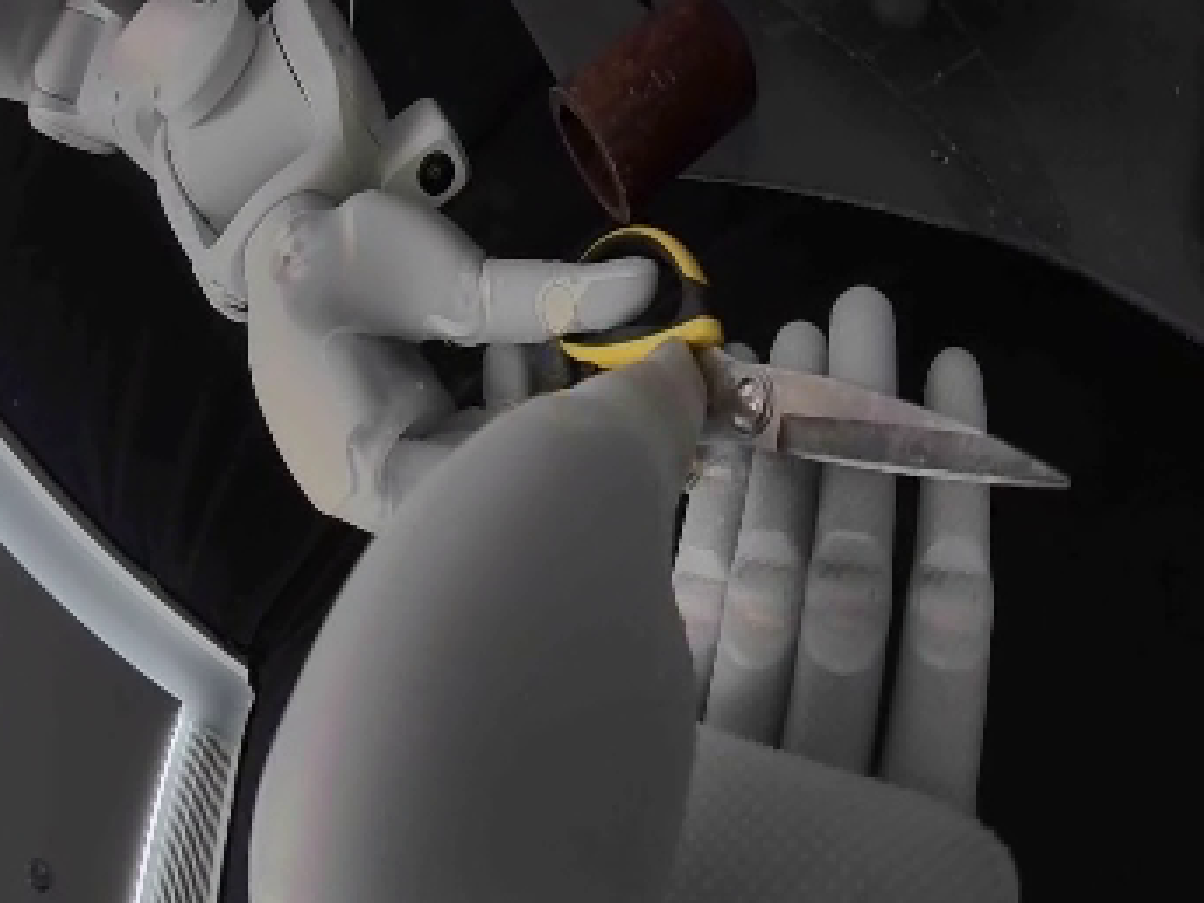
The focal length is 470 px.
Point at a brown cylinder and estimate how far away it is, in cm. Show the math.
Pixel: (652, 103)
Opposite edges: (613, 43), (702, 152)
Span in pixels = sqrt((702 - 613)^2 + (152 - 43)^2) = 141 px
Physical span ≈ 7.4 cm
Depth = focal length * physical span / span in pixels = 470 * 7.4 / 141 = 24.7 cm
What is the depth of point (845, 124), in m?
0.208
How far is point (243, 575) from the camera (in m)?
1.225
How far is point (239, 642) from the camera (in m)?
1.322
